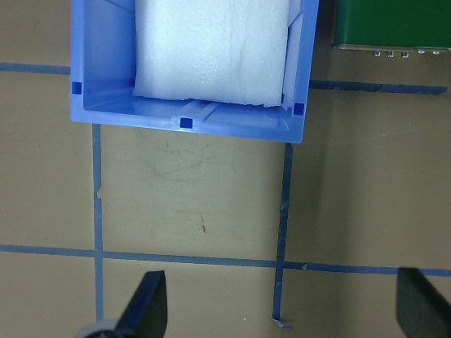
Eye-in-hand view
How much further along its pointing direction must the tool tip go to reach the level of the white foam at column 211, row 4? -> 0.264 m
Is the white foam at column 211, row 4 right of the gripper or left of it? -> Left
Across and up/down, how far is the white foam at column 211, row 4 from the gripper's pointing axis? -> Left 0.055 m, then up 0.178 m
